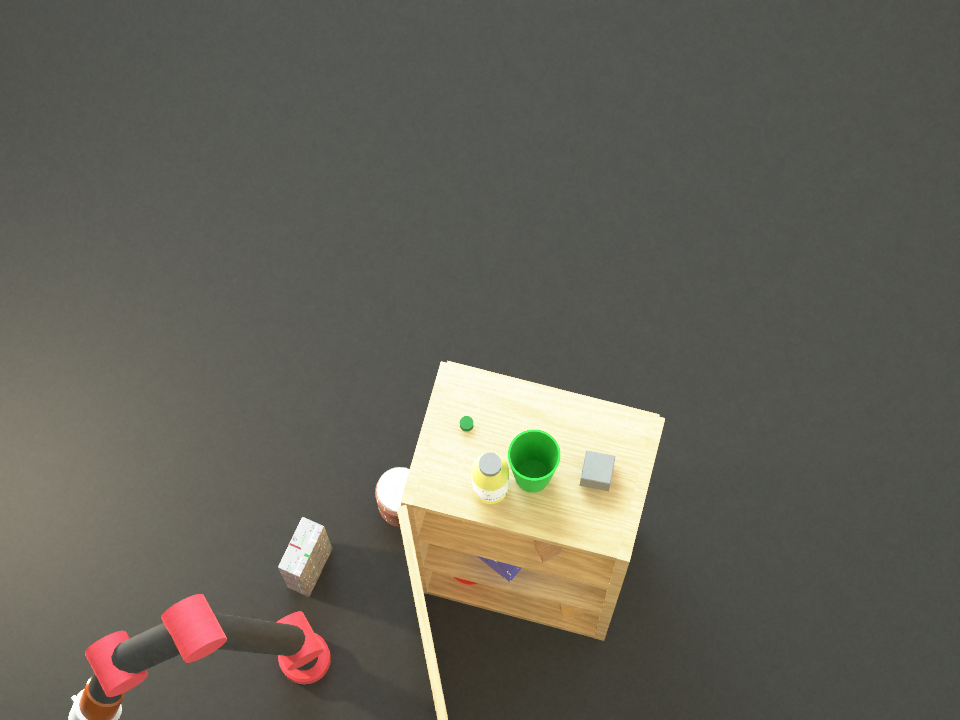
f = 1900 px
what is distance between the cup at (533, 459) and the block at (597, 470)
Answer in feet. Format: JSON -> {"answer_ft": 0.3}
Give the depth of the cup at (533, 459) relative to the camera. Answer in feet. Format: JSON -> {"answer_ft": 8.6}
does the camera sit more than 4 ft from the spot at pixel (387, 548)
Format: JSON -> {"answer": true}
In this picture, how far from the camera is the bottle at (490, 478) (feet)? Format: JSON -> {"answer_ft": 8.3}
